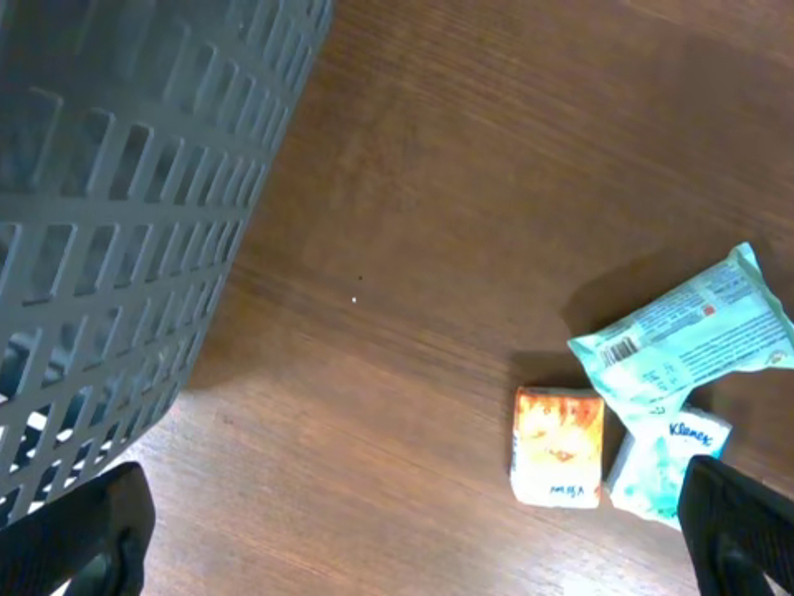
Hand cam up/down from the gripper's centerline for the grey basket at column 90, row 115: up
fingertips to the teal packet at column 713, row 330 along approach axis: 0.209 m
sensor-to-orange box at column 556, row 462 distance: 0.347 m
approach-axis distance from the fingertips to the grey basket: 0.101 m
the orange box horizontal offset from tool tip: 0.087 m to the right
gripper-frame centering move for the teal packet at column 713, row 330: 0.175 m to the right and 0.085 m down
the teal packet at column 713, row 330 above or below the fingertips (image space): above
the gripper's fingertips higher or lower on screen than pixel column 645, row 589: higher
